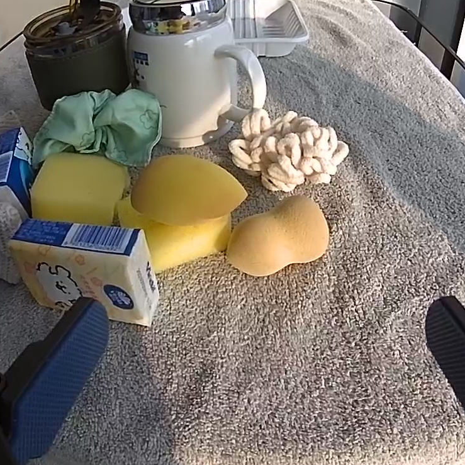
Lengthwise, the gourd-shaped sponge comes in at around 5.9 cm.
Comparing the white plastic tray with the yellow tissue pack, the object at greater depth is the white plastic tray.
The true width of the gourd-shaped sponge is 3.3 cm.
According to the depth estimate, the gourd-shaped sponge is 20.8 cm from the camera.
